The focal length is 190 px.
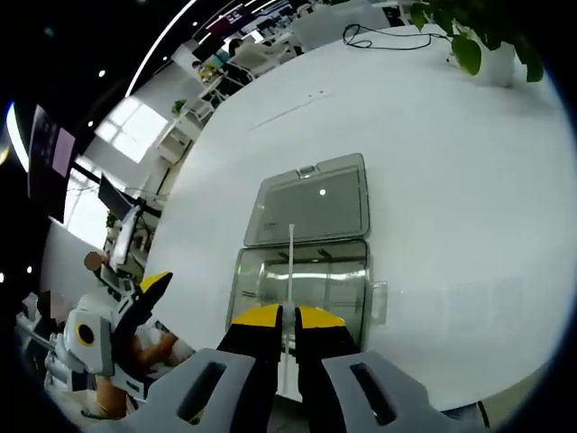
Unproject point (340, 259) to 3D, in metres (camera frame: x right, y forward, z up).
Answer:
(0.059, 0.210, -0.044)

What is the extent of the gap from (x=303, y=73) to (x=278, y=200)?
557 millimetres

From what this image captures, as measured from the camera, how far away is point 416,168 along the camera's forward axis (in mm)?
198

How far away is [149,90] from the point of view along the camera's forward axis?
10.465 feet

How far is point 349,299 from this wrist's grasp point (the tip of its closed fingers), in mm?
88

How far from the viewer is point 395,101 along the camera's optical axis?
25.8 cm

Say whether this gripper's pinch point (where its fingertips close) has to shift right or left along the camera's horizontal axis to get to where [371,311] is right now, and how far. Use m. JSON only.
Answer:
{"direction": "right", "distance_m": 0.063}

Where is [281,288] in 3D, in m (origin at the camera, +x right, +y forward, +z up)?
(-0.009, 0.237, -0.087)

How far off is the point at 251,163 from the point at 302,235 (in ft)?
0.841

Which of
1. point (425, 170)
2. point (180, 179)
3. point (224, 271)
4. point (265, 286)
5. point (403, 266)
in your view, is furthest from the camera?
point (180, 179)

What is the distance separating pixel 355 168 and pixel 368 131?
0.106 meters

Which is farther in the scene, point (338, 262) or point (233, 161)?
point (233, 161)

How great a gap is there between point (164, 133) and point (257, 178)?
5153 millimetres

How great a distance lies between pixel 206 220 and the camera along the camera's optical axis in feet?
1.371

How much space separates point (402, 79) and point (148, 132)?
17.396ft

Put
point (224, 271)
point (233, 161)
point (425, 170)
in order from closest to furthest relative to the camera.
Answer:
1. point (425, 170)
2. point (224, 271)
3. point (233, 161)

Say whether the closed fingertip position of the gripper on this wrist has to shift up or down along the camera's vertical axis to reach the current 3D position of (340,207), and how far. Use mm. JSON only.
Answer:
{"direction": "up", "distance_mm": 78}

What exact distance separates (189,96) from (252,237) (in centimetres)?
606.1

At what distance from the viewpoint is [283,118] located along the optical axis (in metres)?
0.427

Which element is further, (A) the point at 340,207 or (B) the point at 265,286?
(B) the point at 265,286

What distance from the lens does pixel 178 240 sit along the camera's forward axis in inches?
18.55

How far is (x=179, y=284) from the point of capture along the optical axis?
1.260 feet

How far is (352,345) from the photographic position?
0.066 metres

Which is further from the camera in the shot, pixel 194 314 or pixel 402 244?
pixel 194 314

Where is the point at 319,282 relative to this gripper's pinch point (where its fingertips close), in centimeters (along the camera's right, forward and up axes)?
(3.2, 8.7, -1.0)

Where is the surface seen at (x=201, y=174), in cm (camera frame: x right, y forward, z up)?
(-28.7, 56.9, 15.2)

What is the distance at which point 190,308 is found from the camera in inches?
12.94
